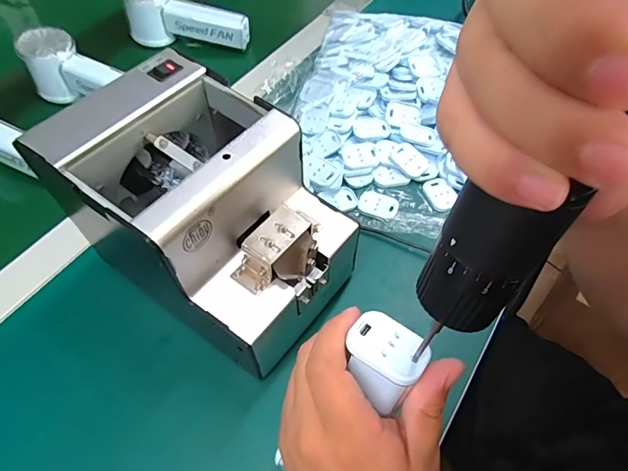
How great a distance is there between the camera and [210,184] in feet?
0.88

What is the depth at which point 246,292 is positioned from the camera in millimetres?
297

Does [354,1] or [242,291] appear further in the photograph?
[354,1]

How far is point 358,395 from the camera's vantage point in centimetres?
19.2

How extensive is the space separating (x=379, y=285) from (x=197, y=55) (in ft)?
1.43

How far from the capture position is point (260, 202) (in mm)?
334

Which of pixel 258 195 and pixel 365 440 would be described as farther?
pixel 258 195

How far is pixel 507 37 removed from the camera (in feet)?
0.32

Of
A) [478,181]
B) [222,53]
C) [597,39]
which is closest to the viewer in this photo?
[597,39]

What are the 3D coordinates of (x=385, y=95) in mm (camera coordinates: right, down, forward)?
(83, -158, 503)

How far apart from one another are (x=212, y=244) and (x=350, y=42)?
1.138 ft

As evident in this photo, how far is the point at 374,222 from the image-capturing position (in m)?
0.43

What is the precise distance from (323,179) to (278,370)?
0.660ft

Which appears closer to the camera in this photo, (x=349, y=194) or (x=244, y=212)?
(x=244, y=212)

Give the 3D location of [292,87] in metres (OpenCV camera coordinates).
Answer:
(-0.022, -0.168, 0.519)

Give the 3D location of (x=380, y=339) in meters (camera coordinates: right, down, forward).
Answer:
(0.032, 0.050, 0.203)

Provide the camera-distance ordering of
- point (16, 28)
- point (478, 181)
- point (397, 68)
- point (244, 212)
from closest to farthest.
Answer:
point (478, 181)
point (244, 212)
point (397, 68)
point (16, 28)

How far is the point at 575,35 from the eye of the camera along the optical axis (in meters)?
0.08

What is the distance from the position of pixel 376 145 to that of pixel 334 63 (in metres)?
0.12

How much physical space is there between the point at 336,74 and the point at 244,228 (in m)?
0.27

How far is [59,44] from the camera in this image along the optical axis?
529mm

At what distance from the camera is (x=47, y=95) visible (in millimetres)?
546

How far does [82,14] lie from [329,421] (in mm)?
1023
